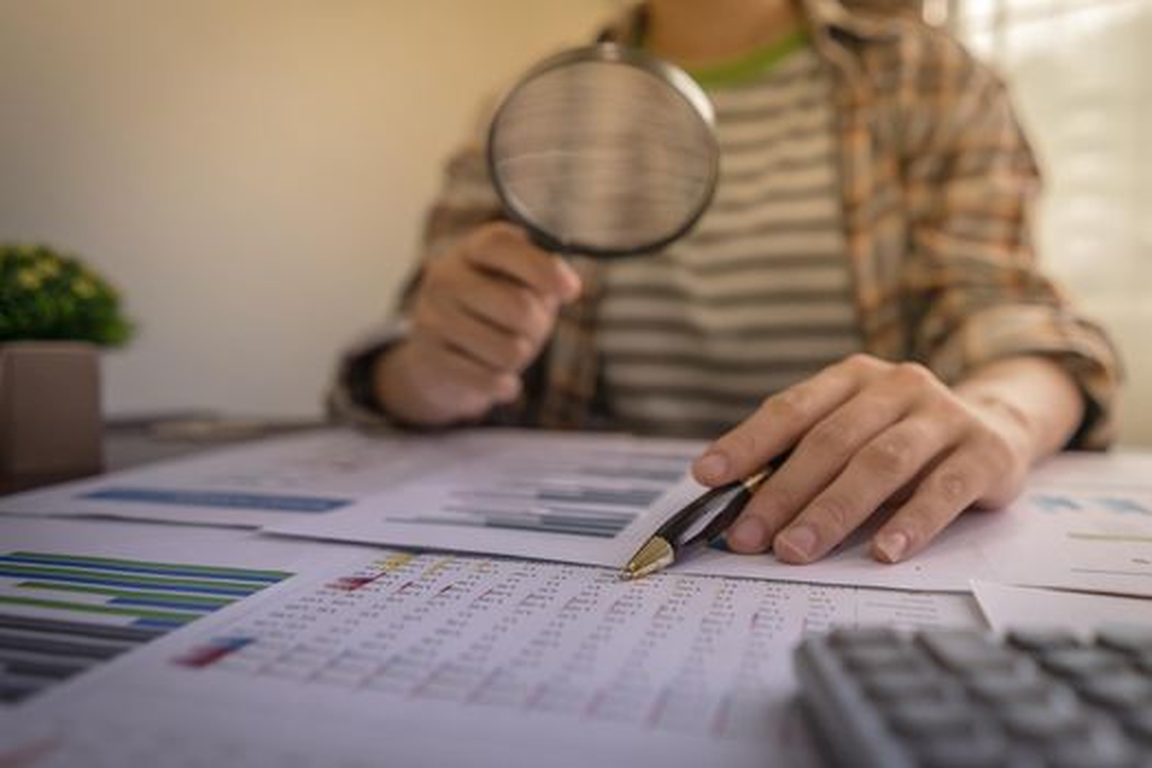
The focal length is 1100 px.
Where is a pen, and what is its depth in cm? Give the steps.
Position in the image: (696, 523)
Endpoints: (622, 576), (788, 453)
Size in the image = sqrt((788 - 622)^2 + (576 - 453)^2) = 207 px
Real size ≈ 7.1 cm
Depth = focal length * real size / size in the image = 1100 * 7.1 / 207 = 37.7 cm
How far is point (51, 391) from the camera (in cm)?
51.0
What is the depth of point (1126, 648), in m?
0.270
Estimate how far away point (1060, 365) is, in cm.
54.6
